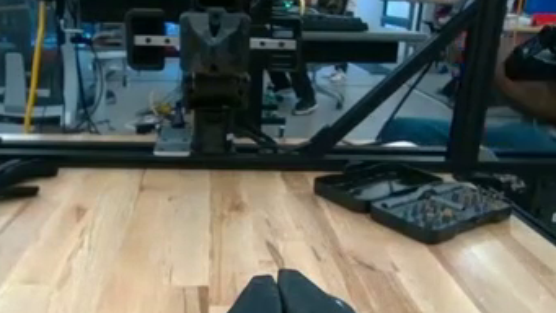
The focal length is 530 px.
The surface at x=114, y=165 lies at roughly 75.4 cm from the camera.
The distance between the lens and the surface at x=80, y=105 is 249.1 cm.
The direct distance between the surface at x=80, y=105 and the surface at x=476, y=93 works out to 211.4 cm.
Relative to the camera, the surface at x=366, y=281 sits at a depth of 48.5 cm.
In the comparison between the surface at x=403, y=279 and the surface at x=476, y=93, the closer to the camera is the surface at x=403, y=279.
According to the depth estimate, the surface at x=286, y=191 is 69.7 cm from the camera.
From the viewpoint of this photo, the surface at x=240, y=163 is 77.1 cm away.
